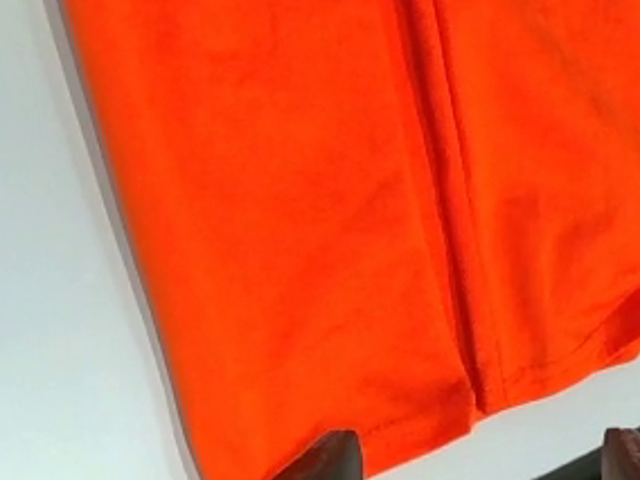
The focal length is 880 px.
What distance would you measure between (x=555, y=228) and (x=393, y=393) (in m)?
0.095

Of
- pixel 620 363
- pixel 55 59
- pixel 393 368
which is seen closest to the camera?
pixel 55 59

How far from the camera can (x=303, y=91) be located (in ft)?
0.995

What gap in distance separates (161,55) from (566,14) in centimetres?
15.6

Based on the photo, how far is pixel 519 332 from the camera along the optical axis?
351mm

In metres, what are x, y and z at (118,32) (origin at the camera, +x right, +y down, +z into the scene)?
(-0.057, -0.059, 0.279)

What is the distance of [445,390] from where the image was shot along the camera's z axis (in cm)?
33.8

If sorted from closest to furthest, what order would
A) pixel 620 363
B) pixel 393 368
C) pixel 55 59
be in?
pixel 55 59, pixel 393 368, pixel 620 363

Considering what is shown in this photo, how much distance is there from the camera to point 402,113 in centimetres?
32.0

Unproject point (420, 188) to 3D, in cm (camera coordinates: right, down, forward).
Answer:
(3.7, -1.9, 32.8)

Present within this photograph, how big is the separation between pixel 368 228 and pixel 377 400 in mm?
65

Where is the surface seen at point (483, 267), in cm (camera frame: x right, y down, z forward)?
(6.4, 1.0, 34.2)

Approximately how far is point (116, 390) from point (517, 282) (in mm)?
156

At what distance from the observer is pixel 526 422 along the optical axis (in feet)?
1.218

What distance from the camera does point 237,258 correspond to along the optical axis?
0.302m

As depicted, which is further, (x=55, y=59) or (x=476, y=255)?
(x=476, y=255)

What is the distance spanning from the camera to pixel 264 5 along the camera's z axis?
0.295 meters

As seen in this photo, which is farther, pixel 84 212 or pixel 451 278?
pixel 451 278

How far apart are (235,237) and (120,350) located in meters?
0.051

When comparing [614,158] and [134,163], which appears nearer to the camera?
[134,163]

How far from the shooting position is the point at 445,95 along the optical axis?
0.321 meters

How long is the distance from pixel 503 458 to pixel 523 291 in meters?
0.077

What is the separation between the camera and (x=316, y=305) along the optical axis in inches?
12.40
